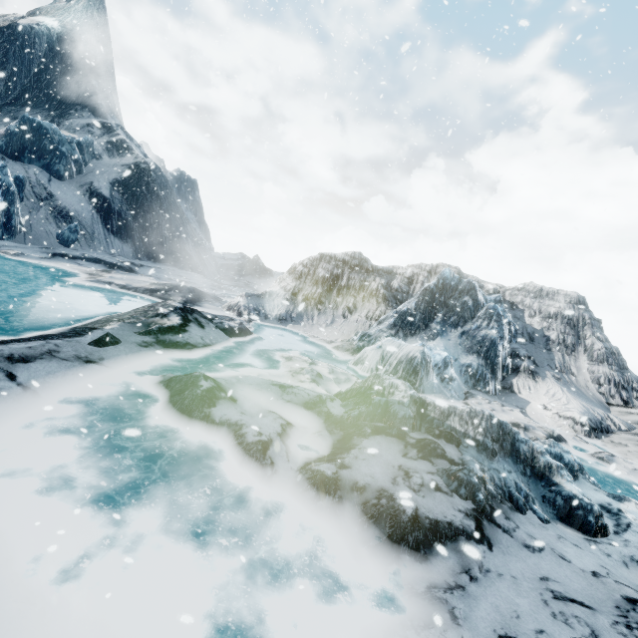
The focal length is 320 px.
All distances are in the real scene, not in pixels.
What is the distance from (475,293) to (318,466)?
1547cm

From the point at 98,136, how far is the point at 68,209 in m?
15.1

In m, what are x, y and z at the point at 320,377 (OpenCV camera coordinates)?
(0.04, 1.70, 9.27)

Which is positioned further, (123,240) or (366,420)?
(123,240)

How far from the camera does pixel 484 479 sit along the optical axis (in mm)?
5043

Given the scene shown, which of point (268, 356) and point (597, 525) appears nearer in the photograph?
point (597, 525)

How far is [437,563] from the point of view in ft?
12.2

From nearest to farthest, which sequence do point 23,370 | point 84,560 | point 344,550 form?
1. point 84,560
2. point 344,550
3. point 23,370

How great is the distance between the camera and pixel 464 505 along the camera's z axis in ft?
14.6

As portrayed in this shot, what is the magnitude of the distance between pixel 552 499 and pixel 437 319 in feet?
36.6

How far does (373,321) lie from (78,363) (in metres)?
14.1

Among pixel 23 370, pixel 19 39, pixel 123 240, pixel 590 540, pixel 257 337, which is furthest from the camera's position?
pixel 19 39

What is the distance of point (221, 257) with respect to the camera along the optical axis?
6638 cm

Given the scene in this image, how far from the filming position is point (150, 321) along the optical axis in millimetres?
9531

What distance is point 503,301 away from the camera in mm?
19047

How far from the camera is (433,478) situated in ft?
15.8

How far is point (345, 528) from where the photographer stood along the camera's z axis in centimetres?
404

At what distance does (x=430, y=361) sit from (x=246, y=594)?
9756 millimetres

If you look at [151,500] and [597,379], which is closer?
[151,500]

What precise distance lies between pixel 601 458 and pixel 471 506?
710cm

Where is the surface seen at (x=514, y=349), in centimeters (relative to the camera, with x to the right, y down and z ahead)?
(920, 143, 1498)

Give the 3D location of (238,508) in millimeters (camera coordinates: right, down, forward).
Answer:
(-1051, 2488, 4180)

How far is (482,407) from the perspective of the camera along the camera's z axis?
1064 centimetres
